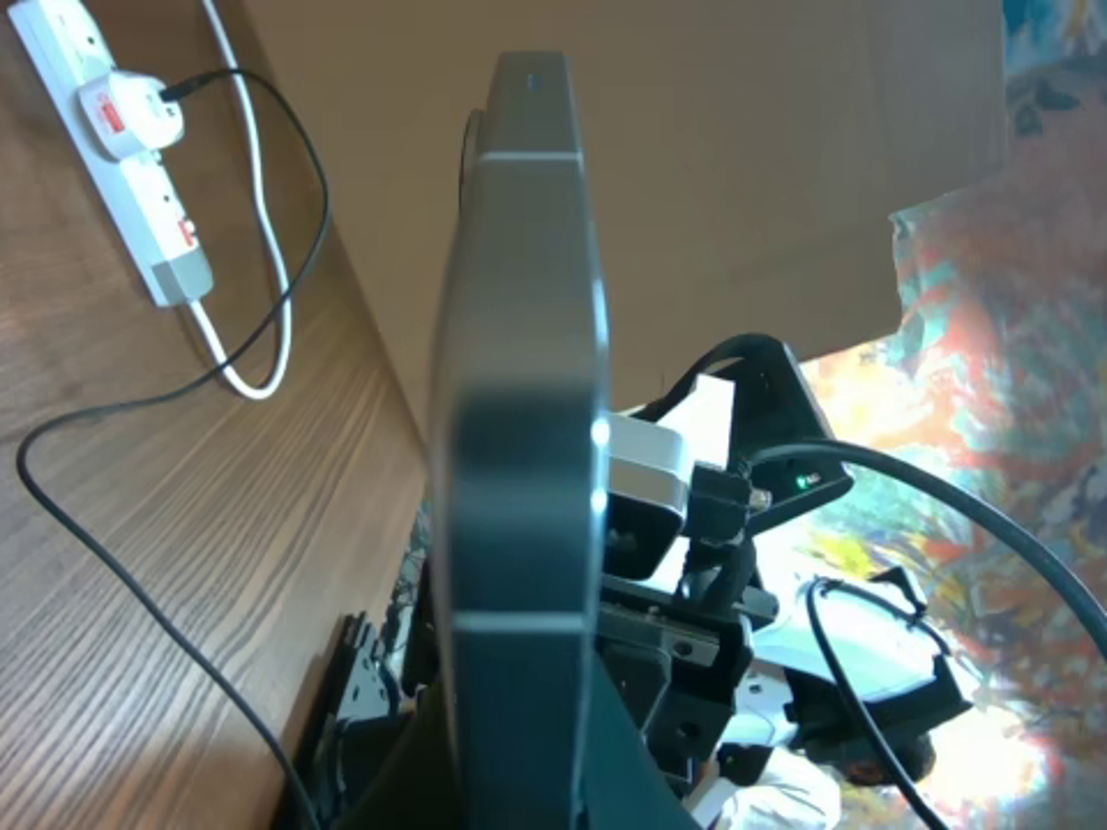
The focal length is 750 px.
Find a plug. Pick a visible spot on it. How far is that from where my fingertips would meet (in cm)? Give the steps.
Where the fingertips would meet: pixel (519, 681), depth ~ 9.5 cm
Plug: pixel (134, 118), depth ~ 46.6 cm
Forward = object depth - fingertip depth = 46.6 - 9.5 = 37.1 cm
Right of the fingertips ~ -24.5 cm
Down from the fingertips ~ -22.1 cm
Straight-line distance = sqrt(forward**2 + right**2 + down**2) = sqrt(37.1**2 + (-24.5)**2 + (-22.1)**2) = 49.6 cm
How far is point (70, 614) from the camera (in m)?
0.39
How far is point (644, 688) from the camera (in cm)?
20.4
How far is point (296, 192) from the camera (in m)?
0.82
